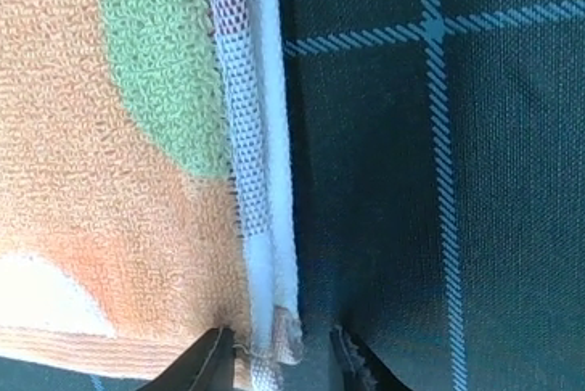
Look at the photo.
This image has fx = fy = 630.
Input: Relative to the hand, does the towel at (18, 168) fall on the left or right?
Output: Left.
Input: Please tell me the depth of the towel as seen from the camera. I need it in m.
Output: 0.142 metres.
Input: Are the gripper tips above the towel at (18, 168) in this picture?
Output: No.
